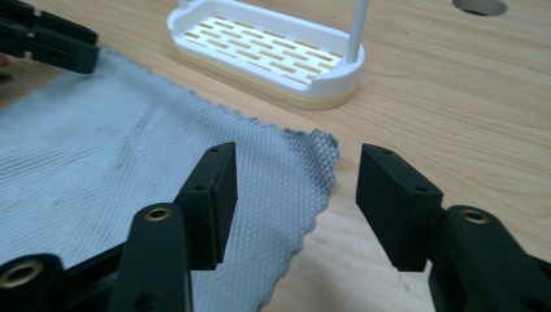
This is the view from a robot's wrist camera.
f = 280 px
Pixel [274, 34] or pixel [499, 206]: which one is nearer the camera?
Answer: Pixel [499, 206]
Depth order question: does pixel [373, 14] come after pixel [373, 278] going away from the camera?
Answer: Yes
What is the depth value of pixel [166, 42]? No need to be exact.
Answer: 26 centimeters
Could you estimate how far pixel [39, 234] is from the camera? No need to be exact.
Answer: 15 centimeters
I'd like the distance from the camera to pixel [499, 212]. No need to be exact.
Answer: 15 centimeters
